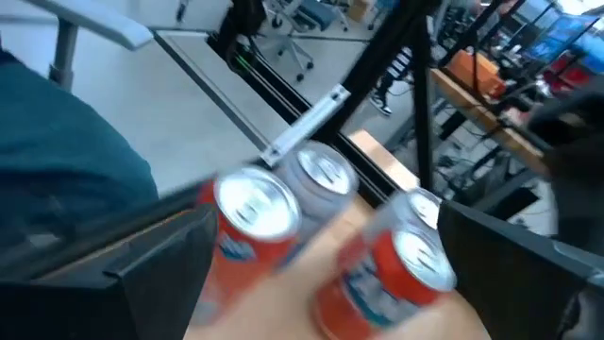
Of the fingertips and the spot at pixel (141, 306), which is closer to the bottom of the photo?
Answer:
the spot at pixel (141, 306)
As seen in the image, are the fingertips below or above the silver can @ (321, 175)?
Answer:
below
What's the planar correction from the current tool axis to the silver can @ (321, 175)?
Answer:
0.6 centimeters to the right / 3.5 centimeters down
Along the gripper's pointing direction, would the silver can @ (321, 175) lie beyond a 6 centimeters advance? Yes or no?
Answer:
yes
